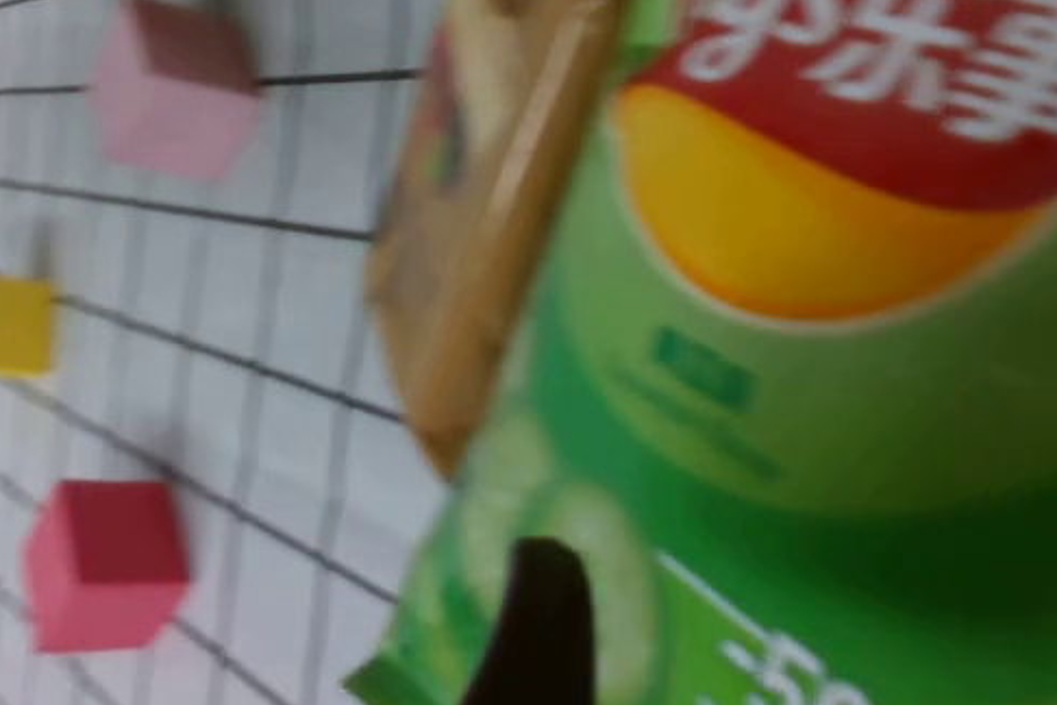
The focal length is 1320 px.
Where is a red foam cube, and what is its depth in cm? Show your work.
Position in the image: (107, 545)
Opposite edges: (106, 481), (106, 649)
Apparent size = 649 - 481 = 168 px
True size ≈ 4.9 cm
Depth = focal length * true size / apparent size = 1320 * 4.9 / 168 = 38.5 cm
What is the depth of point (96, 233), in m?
0.44
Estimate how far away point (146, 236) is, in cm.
41.1
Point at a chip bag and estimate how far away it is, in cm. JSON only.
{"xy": [812, 403], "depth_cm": 13.4}
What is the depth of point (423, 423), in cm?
26.2
